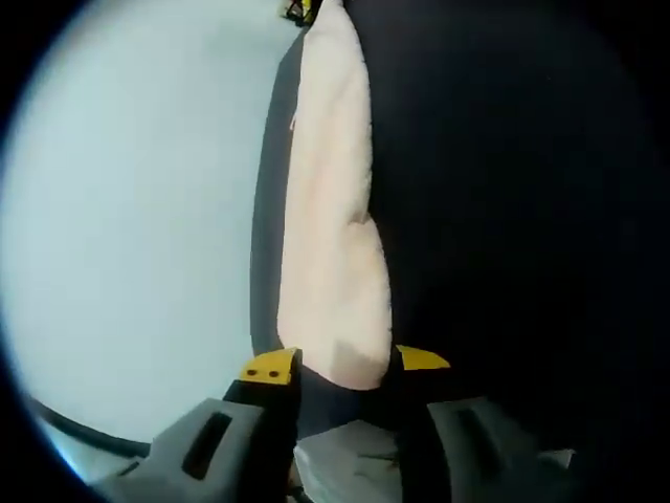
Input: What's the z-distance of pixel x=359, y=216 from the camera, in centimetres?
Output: 15.5 centimetres
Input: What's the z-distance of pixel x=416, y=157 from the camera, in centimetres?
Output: 12.2 centimetres
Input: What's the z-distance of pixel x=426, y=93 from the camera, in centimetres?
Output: 11.0 centimetres
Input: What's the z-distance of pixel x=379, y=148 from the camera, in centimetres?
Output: 15.0 centimetres
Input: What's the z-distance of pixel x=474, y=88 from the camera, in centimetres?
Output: 8.1 centimetres
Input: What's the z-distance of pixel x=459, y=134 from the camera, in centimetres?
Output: 9.6 centimetres
